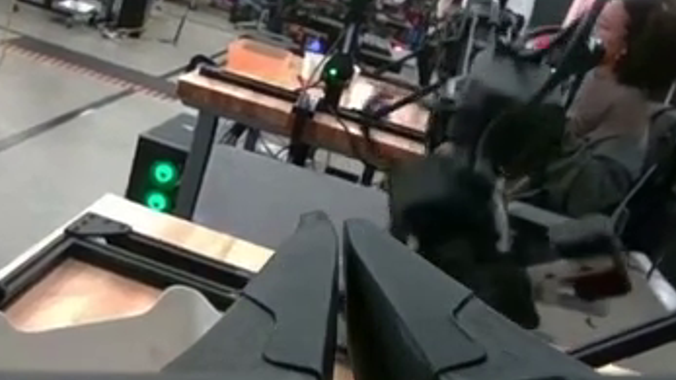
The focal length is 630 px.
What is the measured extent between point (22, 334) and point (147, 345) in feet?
0.360

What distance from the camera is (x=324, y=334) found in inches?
2.61

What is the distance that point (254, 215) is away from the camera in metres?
1.639

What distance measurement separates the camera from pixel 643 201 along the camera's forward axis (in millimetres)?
2196

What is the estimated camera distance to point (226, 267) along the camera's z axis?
2.499ft

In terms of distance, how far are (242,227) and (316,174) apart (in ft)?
0.773

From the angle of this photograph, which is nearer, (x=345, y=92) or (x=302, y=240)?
(x=302, y=240)

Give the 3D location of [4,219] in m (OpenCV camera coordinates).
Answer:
(-1.287, 0.115, 2.349)

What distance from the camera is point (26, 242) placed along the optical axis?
2255 mm

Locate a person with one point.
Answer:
(636, 76)

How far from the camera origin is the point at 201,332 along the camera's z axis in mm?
574

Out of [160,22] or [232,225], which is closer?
[232,225]

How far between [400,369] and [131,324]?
1.686ft

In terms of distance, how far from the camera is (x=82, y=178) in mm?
2880

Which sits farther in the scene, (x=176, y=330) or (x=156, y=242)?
(x=156, y=242)

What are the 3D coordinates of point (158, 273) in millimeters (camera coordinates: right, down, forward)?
(-202, 93, 703)

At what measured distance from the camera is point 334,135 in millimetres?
1728

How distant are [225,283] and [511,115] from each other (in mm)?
429
